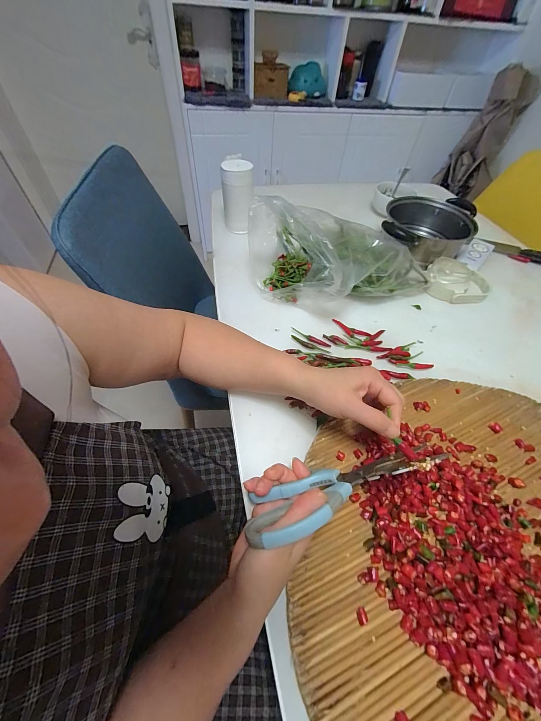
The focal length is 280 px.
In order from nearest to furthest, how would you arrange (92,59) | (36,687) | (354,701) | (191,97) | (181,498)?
(36,687)
(354,701)
(181,498)
(191,97)
(92,59)

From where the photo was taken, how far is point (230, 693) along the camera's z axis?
383 millimetres

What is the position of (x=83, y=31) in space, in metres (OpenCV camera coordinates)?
(-0.824, -1.448, 1.228)

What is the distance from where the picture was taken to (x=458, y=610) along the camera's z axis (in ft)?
0.817

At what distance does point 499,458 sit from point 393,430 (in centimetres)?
18.5

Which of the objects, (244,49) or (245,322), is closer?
(245,322)

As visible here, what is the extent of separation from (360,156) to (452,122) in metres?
0.461

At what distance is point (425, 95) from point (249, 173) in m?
1.445

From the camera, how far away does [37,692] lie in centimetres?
17.8

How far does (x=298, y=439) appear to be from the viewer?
1.224 ft

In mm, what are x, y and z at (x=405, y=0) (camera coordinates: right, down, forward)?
(573, -1534, 1189)

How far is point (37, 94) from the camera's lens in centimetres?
130.6

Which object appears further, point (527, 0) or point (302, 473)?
point (527, 0)

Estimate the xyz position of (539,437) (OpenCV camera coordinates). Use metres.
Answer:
(0.364, 0.105, 0.378)

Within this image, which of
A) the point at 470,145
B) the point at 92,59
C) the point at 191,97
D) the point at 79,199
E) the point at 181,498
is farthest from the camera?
the point at 470,145

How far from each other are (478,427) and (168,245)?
2.448ft

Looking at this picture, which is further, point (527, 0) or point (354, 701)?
point (527, 0)

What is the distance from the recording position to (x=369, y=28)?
3.824ft

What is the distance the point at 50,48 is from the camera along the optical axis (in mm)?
1203

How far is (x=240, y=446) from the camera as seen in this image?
1.195ft

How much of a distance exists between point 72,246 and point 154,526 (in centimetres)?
40.1

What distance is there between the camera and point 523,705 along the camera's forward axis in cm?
22.8

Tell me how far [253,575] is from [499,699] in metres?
0.219
